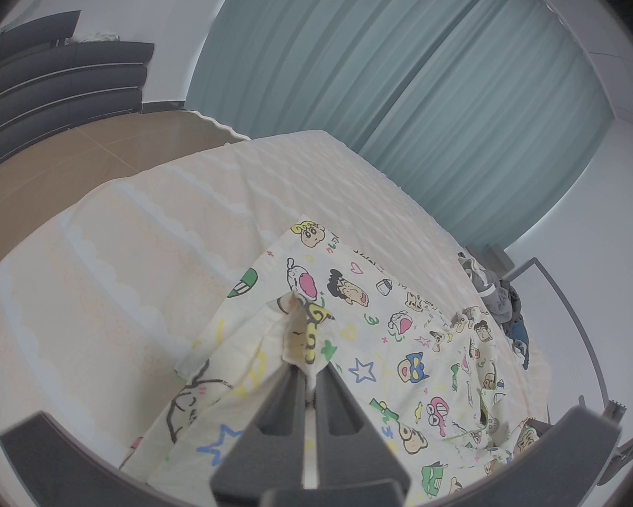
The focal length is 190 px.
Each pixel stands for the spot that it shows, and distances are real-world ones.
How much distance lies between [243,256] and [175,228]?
0.235 ft

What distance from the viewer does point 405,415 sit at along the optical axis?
0.14 metres

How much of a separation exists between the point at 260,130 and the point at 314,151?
111.8 cm

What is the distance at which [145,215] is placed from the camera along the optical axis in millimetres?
145

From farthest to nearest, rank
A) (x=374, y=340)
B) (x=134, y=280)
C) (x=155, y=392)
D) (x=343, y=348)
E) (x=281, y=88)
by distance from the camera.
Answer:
(x=281, y=88) → (x=374, y=340) → (x=343, y=348) → (x=134, y=280) → (x=155, y=392)

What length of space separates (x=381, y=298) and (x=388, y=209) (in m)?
0.40

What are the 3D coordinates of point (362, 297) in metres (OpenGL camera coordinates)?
(0.057, -0.055, -0.235)

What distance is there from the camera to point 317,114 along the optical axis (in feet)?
4.01

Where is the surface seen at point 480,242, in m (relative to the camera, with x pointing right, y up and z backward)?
(1.591, 0.113, -1.548)

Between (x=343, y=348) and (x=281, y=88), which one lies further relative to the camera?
(x=281, y=88)

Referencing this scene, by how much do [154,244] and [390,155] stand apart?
1.49 meters

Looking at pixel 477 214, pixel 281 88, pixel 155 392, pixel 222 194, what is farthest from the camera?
pixel 477 214

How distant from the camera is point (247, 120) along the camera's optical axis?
1343mm

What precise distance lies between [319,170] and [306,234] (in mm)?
300

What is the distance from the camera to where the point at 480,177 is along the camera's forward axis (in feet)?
3.83

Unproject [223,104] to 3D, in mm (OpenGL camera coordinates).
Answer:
(-768, 1264, -1280)

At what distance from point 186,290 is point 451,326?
0.43 m

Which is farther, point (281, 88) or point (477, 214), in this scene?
point (477, 214)

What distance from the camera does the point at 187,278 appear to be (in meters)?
0.14

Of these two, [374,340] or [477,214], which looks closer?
[374,340]

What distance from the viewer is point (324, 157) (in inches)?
23.98

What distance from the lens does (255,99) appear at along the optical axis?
123.1 centimetres

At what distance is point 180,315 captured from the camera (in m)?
0.11
